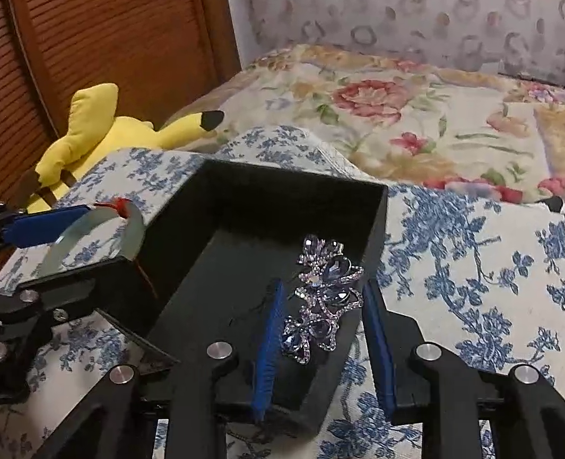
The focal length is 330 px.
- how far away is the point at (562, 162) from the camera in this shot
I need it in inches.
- approx. 23.6 inches
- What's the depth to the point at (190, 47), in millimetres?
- approx. 1068 millimetres
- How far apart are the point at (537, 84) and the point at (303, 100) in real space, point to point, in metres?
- approx. 0.922 metres
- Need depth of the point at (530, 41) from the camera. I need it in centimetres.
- approx. 119.7 centimetres
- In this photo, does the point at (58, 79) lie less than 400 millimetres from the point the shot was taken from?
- no
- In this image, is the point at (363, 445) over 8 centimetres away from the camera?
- yes
